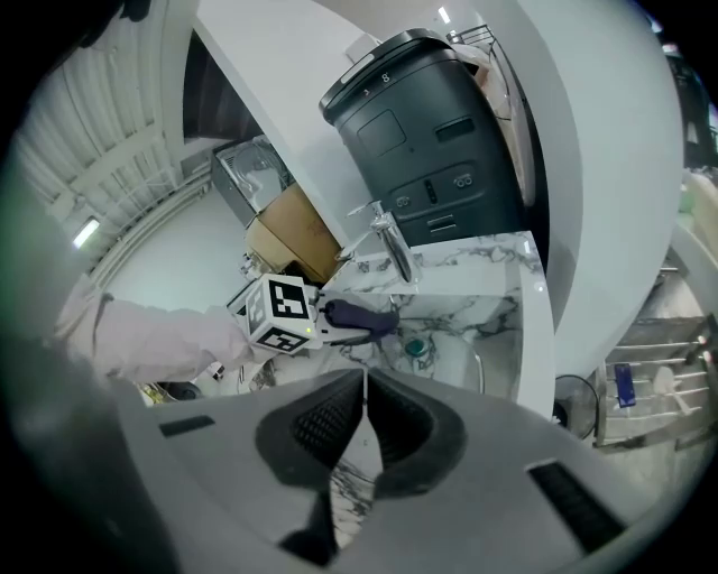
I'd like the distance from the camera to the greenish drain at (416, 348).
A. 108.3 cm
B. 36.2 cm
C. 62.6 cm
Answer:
B. 36.2 cm
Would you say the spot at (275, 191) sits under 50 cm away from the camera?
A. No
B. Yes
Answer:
A. No
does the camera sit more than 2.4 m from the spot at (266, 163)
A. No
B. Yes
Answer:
A. No
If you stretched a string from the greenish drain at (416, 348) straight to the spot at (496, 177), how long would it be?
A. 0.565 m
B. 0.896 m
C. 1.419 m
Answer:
A. 0.565 m
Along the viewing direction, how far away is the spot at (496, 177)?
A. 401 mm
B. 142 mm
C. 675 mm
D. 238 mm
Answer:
A. 401 mm
